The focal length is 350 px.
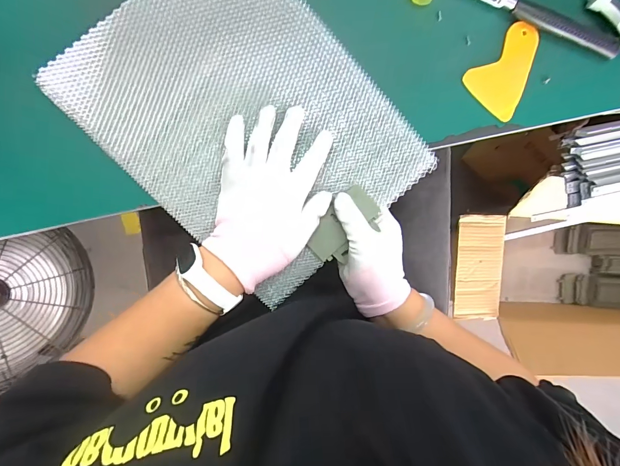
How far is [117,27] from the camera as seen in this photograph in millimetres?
338

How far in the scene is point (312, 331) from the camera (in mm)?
305

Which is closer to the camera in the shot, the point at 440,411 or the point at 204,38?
the point at 440,411

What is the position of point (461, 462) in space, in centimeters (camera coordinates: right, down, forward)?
(9.0, 13.7, 20.6)

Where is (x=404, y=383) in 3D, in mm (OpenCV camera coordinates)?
(70, 111, 255)

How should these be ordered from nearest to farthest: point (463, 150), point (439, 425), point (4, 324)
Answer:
1. point (439, 425)
2. point (4, 324)
3. point (463, 150)

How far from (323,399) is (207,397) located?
0.08 m

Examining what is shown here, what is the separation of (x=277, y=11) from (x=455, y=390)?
38.3 cm

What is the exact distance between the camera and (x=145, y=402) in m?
0.23

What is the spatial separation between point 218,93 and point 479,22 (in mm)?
295

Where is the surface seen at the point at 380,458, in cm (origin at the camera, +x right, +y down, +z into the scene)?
(4.4, 14.0, 21.5)

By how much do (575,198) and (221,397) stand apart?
64.9 cm

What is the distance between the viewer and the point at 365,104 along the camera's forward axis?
370 millimetres

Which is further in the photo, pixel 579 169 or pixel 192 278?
pixel 579 169

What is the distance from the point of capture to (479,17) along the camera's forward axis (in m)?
0.38

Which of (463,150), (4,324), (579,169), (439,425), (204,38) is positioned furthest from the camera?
(463,150)

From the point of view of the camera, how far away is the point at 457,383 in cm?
27.0

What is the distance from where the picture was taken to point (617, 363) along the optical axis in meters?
1.07

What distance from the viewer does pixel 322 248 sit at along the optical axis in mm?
386

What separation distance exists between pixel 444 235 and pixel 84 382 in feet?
1.63

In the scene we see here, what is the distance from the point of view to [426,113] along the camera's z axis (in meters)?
0.39

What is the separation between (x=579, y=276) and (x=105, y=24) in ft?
4.06

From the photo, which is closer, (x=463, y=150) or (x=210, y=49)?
(x=210, y=49)
